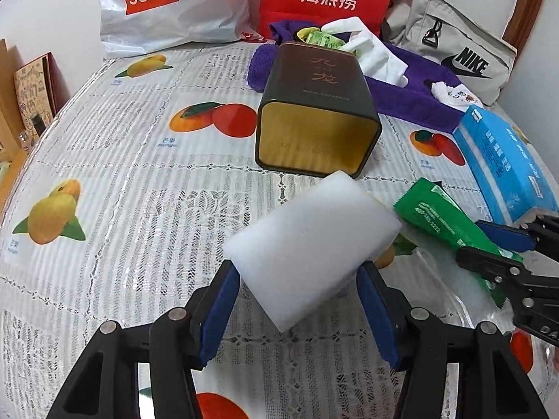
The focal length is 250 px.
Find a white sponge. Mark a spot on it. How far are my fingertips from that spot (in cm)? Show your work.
Where the fingertips would meet: at (297, 266), depth ≈ 13.1 cm
White sponge: at (300, 252), depth ≈ 11.1 cm
Ahead = object depth − fingertip depth = 11.1 − 13.1 = -2.0 cm
Right of the fingertips ≈ 0.2 cm
Down from the fingertips ≈ -1.2 cm
Distance = √(ahead² + right² + down²) = √((-2.0)² + 0.2² + (-1.2)²) = 2.3 cm
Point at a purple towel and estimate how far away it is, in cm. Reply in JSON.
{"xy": [411, 102], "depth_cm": 25.3}
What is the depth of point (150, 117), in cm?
20.3
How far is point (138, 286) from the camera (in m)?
0.12
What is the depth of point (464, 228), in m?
0.16
